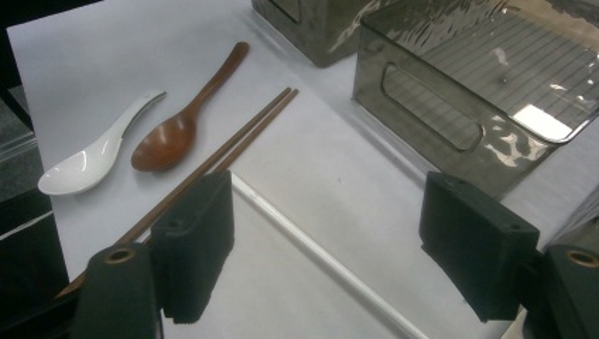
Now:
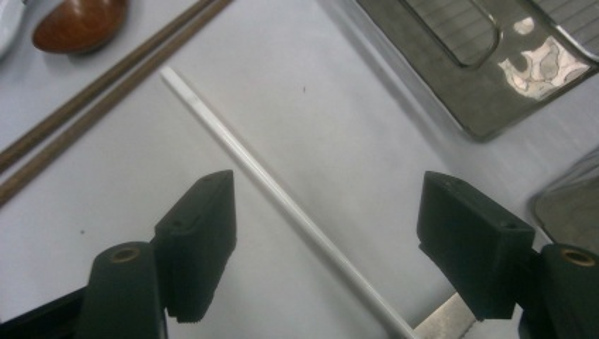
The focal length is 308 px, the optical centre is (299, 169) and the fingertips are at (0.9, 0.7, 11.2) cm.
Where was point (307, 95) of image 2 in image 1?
[342, 184]
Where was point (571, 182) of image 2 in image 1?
[571, 230]
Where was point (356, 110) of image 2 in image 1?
[383, 192]
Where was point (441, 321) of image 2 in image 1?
out of view
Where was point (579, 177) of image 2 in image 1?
[575, 224]
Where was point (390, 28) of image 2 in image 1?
[397, 128]
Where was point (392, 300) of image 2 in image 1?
out of view
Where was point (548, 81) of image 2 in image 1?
[525, 157]
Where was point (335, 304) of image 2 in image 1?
out of view
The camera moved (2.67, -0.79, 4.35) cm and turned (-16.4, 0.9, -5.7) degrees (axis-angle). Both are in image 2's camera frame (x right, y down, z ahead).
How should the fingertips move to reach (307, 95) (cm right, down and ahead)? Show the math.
Same point in image 1: (342, 184)
Lens distortion: small
With the camera's turn undone = (342, 184) rotated by (16.4, -0.9, 5.7) degrees = (341, 99)
Disparity in x = 341 - 307 = 34 px
Pixels from centre = 341 - 299 = 42 px
Depth = (focal length * move right - pixels from centre * move ahead) / disparity = (308 * 2.67 - 42 * 4.35) / 34 = (822.36 - 182.7) / 34 = 639.66 / 34 = 18.8 cm
Right of the camera = (x - centre x) * depth / focal length = (307 - 299) * 18.8 / 308 = 0.5 cm
Down from the camera = (y - centre y) * depth / focal length = (95 - 169) * 18.8 / 308 = -4.5 cm
From the fingertips = (right, down, depth) - fingertips = (0.5, -4.5, 18.8) - (0.9, 0.7, 11.2) = (-0.4, -5.2, 7.6) cm
Between the fingers? no
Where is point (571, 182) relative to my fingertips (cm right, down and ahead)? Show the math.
Same point in image 1: (571, 230)
Lens distortion: small
With the camera's turn undone = (571, 230) rotated by (16.4, -0.9, 5.7) degrees = (553, 166)
Disparity in x = 553 - 571 = -18 px
Pixels from centre = 553 - 299 = 254 px
Depth = (focal length * move right - pixels from centre * move ahead) / disparity = (308 * 2.67 - 254 * 4.35) / (-18) = (822.36 - 1104.9) / (-18) = -282.54 / (-18) = 15.7 cm
Right of the camera ~ 14.1 cm
Down from the camera ~ 0.7 cm
From the fingertips = (right, down, depth) - fingertips = (14.1, 0.7, 15.7) - (0.9, 0.7, 11.2) = (13.2, 0.0, 4.5) cm
Between the fingers? no
